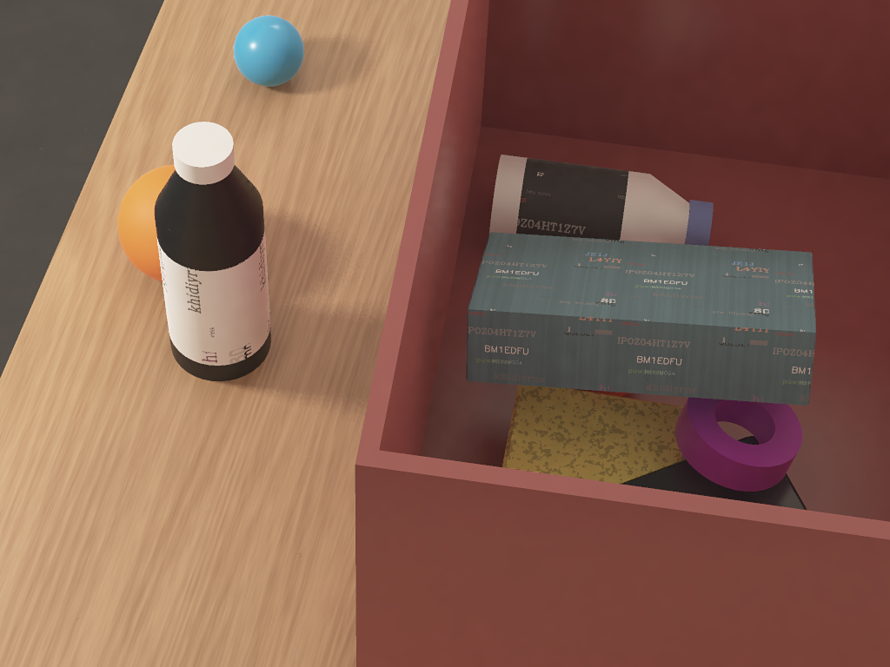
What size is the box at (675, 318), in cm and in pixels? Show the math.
True span ≈ 16.6 cm
Endpoints: (468, 304), (815, 329)
Span in pixels = √((815 - 468)² + (329 - 304)²) = 348 px
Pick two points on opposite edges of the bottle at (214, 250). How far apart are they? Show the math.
True span ≈ 5.5 cm
Endpoints: (159, 255), (265, 247)
Span in pixels = √((265 - 159)² + (255 - 247)²) = 106 px
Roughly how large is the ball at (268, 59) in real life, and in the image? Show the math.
True span ≈ 4.2 cm
Endpoints: (268, 16), (268, 86)
Span in pixels = 86 - 16 = 70 px
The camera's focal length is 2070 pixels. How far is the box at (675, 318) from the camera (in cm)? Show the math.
Distance from the camera = focal length · true span / span in pixels = 2070 · 16.6 / 348 = 98.7 cm
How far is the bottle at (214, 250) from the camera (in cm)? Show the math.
Distance from the camera = focal length · true span / span in pixels = 2070 · 5.5 / 106 = 107.4 cm
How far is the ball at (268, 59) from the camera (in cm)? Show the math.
Distance from the camera = focal length · true span / span in pixels = 2070 · 4.2 / 70 = 124.2 cm
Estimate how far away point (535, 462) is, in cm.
106.0
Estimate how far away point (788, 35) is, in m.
1.152
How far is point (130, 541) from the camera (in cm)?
107.0
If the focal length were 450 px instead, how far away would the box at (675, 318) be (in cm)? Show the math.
Distance from the camera = focal length · true span / span in pixels = 450 · 16.6 / 348 = 21.5 cm
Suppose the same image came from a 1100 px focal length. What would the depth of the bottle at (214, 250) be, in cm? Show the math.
Distance from the camera = focal length · true span / span in pixels = 1100 · 5.5 / 106 = 57.1 cm
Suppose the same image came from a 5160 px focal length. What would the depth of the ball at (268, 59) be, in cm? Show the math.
Distance from the camera = focal length · true span / span in pixels = 5160 · 4.2 / 70 = 309.6 cm
